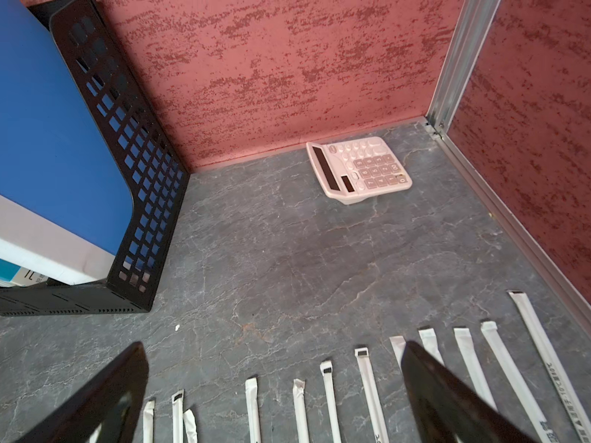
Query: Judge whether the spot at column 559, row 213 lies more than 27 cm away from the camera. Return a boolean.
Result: True
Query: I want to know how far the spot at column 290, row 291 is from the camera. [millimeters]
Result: Around 337 mm
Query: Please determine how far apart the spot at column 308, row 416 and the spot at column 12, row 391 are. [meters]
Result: Around 0.383 m
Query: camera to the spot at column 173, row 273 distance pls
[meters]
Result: Around 0.367 m
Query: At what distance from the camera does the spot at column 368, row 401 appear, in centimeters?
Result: Around 26.5 cm
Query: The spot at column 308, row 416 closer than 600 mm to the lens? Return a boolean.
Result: True
